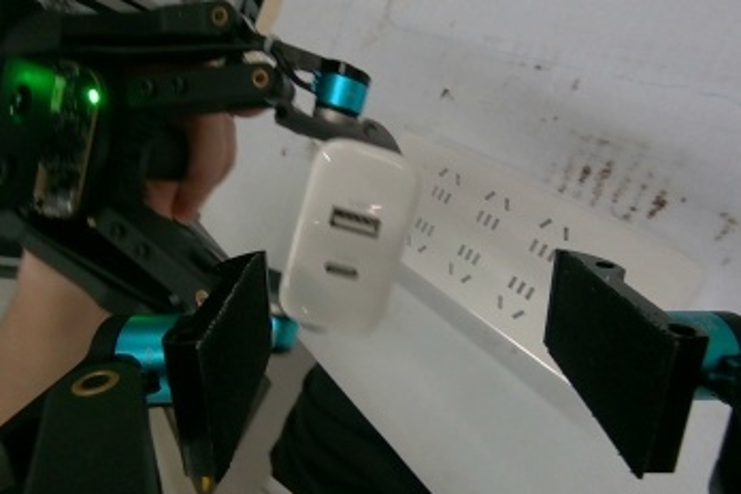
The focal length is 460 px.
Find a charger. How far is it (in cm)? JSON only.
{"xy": [326, 292], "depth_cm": 14.4}
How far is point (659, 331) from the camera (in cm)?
7.2
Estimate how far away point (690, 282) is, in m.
0.222
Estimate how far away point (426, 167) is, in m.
0.333
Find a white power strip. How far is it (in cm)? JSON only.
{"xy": [492, 224], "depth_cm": 29.1}
